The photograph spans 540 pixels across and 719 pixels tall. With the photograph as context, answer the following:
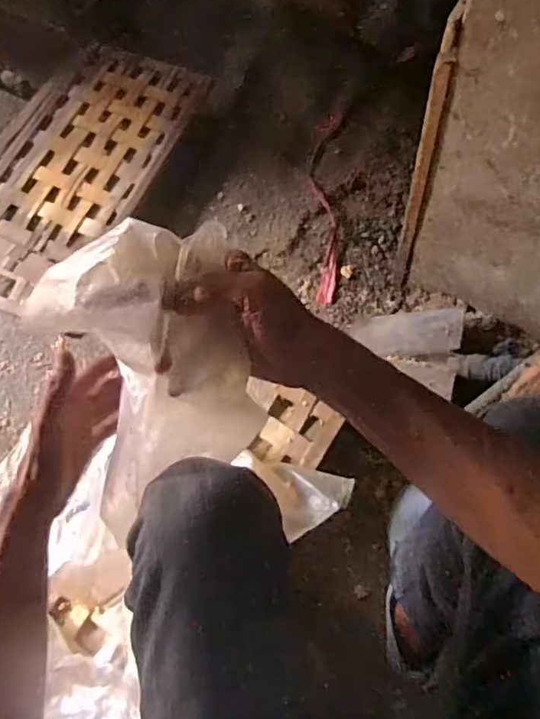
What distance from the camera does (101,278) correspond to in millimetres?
367

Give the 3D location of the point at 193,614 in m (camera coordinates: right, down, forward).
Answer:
(-0.054, 0.174, 0.395)

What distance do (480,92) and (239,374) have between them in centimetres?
44.9

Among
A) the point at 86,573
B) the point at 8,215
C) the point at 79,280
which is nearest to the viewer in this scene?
the point at 79,280

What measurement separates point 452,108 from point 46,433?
0.573 m

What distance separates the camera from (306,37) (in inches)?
46.88

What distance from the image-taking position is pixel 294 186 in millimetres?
1157

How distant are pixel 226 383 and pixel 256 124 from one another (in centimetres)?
94.9

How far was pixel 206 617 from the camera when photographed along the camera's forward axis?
39.3 cm

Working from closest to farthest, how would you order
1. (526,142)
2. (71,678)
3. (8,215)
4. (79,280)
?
1. (79,280)
2. (526,142)
3. (71,678)
4. (8,215)

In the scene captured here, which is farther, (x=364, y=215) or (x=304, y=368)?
(x=364, y=215)

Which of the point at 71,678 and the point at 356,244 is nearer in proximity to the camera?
the point at 71,678

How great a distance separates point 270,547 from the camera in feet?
1.417

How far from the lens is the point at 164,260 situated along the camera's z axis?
35.4 centimetres

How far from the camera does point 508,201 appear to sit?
2.376ft

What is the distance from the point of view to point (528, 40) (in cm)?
52.0

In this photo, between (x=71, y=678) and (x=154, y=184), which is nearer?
(x=71, y=678)

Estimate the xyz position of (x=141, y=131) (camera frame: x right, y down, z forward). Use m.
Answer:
(-0.279, -0.497, 1.150)

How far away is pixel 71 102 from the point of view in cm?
116.9

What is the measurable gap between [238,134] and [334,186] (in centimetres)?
24.6

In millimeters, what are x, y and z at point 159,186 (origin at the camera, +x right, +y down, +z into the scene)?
(-233, -366, 1125)

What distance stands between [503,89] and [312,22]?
2.539 feet

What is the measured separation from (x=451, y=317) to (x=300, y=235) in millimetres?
362
